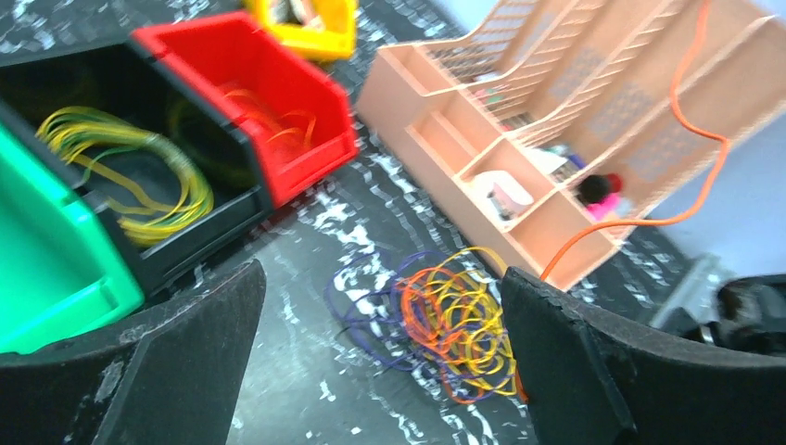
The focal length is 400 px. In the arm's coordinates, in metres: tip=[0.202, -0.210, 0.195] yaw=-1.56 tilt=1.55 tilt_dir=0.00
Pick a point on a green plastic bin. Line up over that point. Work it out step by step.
Green plastic bin: pixel (50, 222)
Where the gripper would land: (281, 400)
Gap right in the picture ≈ -0.165 m
Gap up in the picture ≈ 0.076 m
Picture right, in the arm's axes = (cos(yaw), sin(yaw)) = (cos(-1.56), sin(-1.56)) = (0.011, -1.000)
Picture up, in the arm's axes = (-sin(yaw), cos(yaw)) = (1.000, 0.011)
Move = gap right × picture right + gap up × picture up = -0.165 × (0.011, -1.000) + 0.076 × (1.000, 0.011) = (0.074, 0.166) m
New position = tip + move = (0.202, -0.210) + (0.074, 0.166) = (0.276, -0.044) m
Distance to move = √(0.074² + 0.166²) = 0.182 m
Lined up before moving (within 0.02 m)? 0.182 ≥ 0.02, so no
